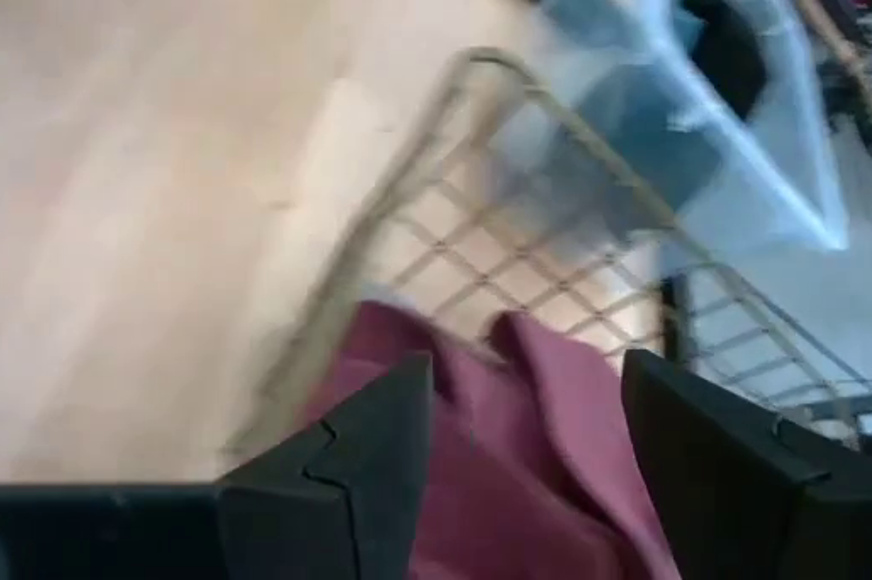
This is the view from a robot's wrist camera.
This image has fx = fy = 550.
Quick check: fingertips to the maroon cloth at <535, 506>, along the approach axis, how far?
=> About 4.8cm along the axis.
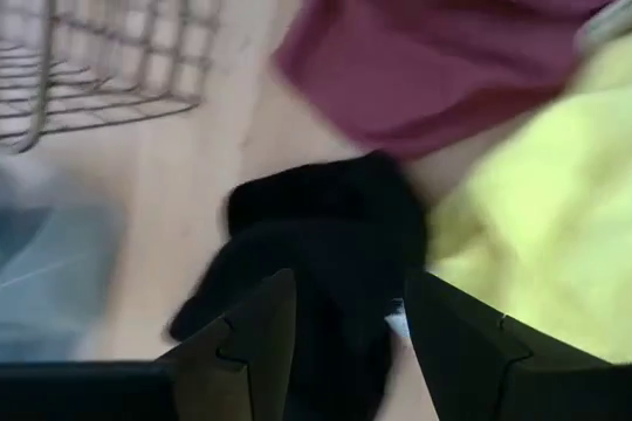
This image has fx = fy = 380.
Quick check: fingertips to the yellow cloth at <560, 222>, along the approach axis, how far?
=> About 4.1cm along the axis.
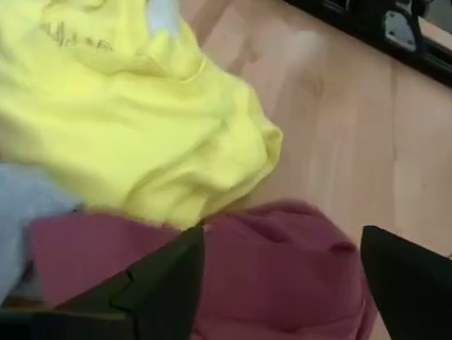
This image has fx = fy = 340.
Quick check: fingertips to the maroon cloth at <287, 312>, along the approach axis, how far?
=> About 5.4cm along the axis.
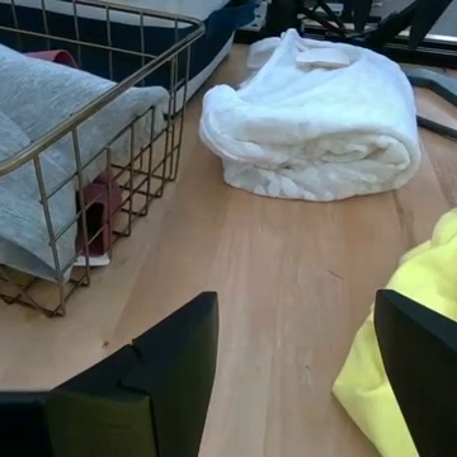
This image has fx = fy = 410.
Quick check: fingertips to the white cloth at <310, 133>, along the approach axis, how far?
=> About 21.5cm along the axis.
